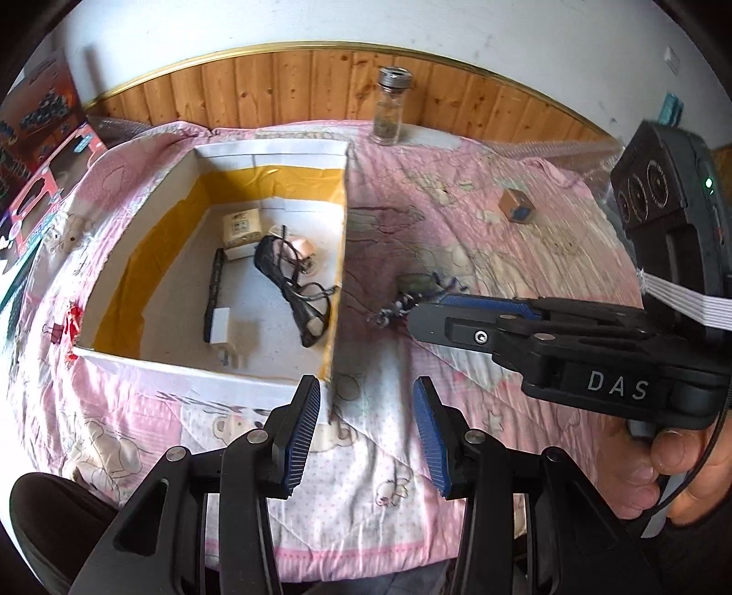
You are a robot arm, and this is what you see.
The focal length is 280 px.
Figure out whether the small brown cube at 517,206 or the white charger at 220,327 is nearer the camera.

The white charger is closer.

distance from the small brown cube at 517,206 to the pale packet at 240,229 in m?

0.460 meters or so.

Tell me whether the spot at 574,134 is closer to the camera than the black pen at 215,279. Reply YES or NO.

NO

Determine the additional camera distance of the spot at 254,114 over the spot at 362,216. (Unit: m)

My estimate is 0.125 meters.

Compare the depth of the pale packet at 240,229 and the spot at 253,374; which is closer to the camera?

Going with the spot at 253,374.

Please report the distance between the lens and the open cardboard box at 270,149. (Unit: m)

Around 0.309 meters.

